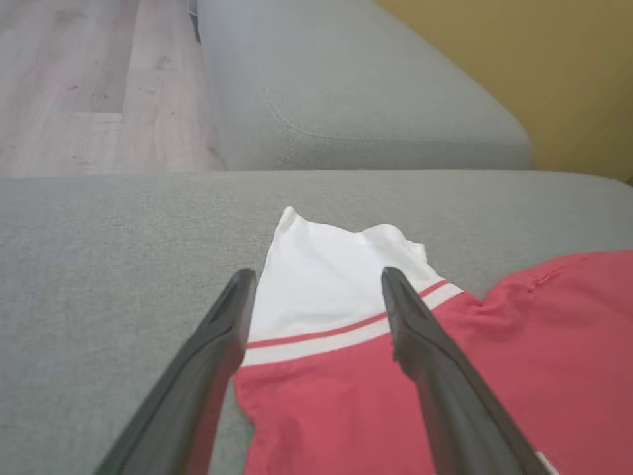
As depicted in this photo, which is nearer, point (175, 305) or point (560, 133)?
point (175, 305)

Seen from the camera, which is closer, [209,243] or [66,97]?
[209,243]

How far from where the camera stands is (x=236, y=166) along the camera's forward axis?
57.5 centimetres

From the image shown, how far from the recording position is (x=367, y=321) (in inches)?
8.15

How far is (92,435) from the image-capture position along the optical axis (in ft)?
0.467

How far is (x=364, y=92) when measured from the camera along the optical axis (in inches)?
20.73

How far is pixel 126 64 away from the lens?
3.761 feet

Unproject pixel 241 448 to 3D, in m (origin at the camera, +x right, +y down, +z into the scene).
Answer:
(-0.036, 0.103, 0.151)

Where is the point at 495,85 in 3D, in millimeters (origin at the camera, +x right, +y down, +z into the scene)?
(425, -361, 767)

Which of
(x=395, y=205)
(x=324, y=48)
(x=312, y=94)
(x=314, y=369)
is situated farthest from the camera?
(x=324, y=48)

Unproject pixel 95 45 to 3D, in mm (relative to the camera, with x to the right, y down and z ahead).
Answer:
(-820, -714, 1191)

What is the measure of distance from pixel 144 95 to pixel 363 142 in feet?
2.908

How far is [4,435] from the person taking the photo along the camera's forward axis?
0.135 m

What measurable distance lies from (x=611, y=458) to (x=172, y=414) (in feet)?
0.839

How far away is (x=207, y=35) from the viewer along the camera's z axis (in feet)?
2.954

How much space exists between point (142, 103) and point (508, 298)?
1.127m

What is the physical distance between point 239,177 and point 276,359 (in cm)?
18.5

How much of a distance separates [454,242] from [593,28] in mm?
619

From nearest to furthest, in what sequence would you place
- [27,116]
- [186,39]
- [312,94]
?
[312,94] → [27,116] → [186,39]

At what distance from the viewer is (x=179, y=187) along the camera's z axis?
28.0 centimetres

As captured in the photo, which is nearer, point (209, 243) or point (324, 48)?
point (209, 243)

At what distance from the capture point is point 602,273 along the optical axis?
0.960ft

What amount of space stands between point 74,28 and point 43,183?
4.813 ft
